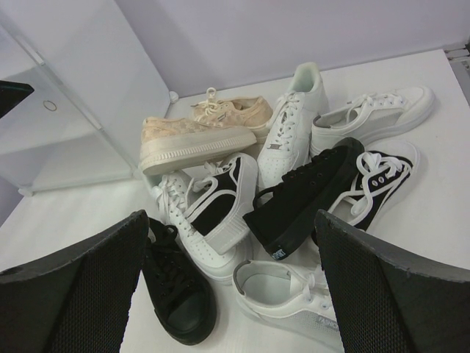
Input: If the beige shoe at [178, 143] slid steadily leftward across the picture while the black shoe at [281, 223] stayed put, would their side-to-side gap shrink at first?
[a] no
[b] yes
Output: a
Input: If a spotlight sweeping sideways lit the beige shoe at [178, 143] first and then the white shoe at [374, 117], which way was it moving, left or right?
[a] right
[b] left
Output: a
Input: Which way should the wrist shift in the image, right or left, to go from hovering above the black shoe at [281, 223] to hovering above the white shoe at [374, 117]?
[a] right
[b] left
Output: a
